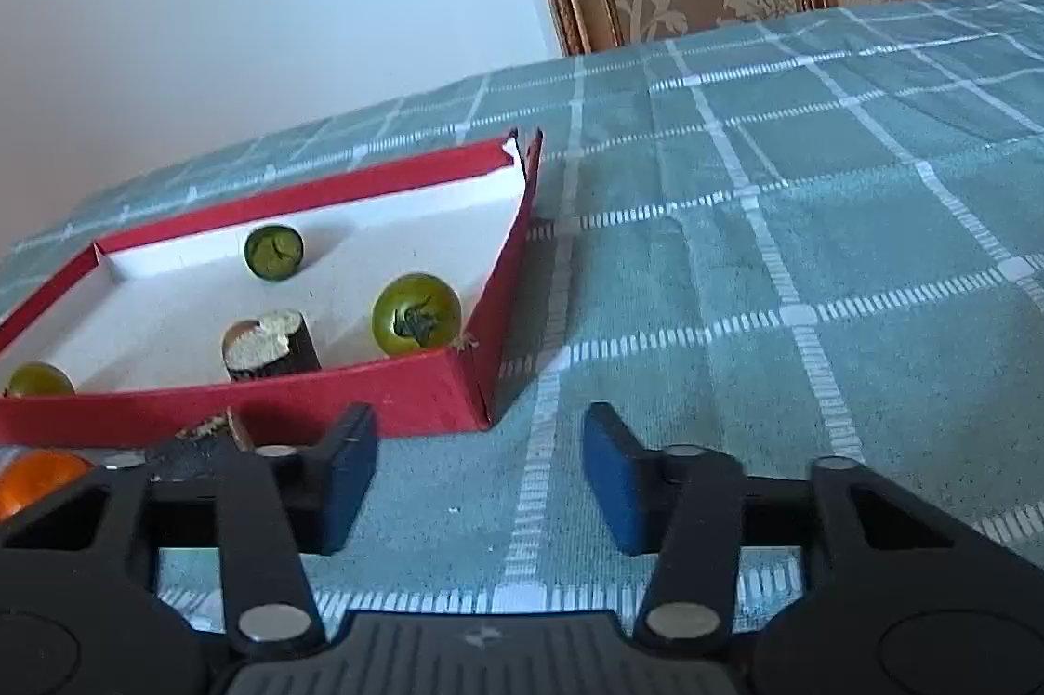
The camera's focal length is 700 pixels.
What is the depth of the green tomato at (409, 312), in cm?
24.9
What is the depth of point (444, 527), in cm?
18.1
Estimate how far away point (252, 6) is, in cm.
86.9
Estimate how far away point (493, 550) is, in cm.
16.8
